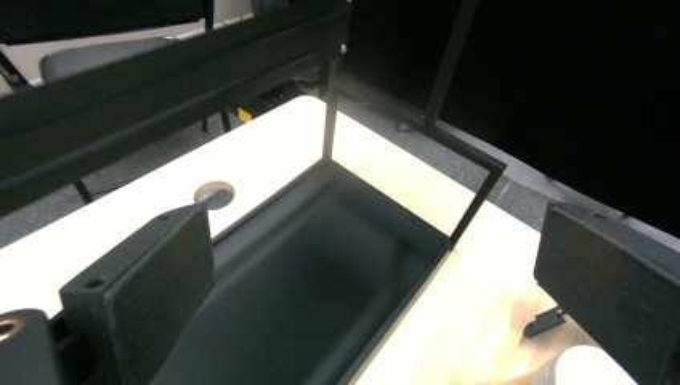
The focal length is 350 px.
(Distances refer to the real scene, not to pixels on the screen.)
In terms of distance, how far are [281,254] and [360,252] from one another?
82 mm

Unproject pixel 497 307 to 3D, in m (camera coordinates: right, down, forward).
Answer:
(0.159, 0.116, 0.350)

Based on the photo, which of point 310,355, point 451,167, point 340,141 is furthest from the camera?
point 451,167

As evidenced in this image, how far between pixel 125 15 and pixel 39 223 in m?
0.702

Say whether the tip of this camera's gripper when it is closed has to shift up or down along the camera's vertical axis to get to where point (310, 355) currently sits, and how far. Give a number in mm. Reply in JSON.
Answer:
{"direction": "down", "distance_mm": 131}

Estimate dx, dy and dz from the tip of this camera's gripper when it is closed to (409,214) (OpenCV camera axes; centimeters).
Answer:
(7.3, 1.8, 29.9)

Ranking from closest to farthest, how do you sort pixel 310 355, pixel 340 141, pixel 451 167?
pixel 310 355
pixel 340 141
pixel 451 167

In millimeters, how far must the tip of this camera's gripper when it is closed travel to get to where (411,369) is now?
244

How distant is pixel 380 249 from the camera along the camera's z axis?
37.4 centimetres

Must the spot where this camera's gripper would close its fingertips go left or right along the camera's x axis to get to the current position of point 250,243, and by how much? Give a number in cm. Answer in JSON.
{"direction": "left", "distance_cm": 10.2}

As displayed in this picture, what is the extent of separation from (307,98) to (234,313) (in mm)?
360

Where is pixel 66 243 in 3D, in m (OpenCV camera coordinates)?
(-0.273, 0.050, 0.345)

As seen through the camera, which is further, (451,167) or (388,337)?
(451,167)

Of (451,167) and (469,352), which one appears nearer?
(469,352)

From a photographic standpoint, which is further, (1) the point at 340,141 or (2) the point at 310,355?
(1) the point at 340,141

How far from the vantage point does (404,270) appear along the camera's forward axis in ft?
1.181

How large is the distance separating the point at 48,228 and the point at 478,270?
17.81 inches

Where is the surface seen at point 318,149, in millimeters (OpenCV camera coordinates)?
(-30, -59, 480)

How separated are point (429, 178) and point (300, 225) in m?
0.190

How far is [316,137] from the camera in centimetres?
49.6

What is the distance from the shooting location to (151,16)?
92.3 cm

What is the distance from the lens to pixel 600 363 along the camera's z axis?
0.707ft

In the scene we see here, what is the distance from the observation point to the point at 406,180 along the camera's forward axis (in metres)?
0.460

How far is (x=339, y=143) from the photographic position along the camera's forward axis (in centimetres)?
49.5

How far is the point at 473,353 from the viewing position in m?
0.317

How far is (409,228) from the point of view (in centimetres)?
39.7

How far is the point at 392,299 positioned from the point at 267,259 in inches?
5.12
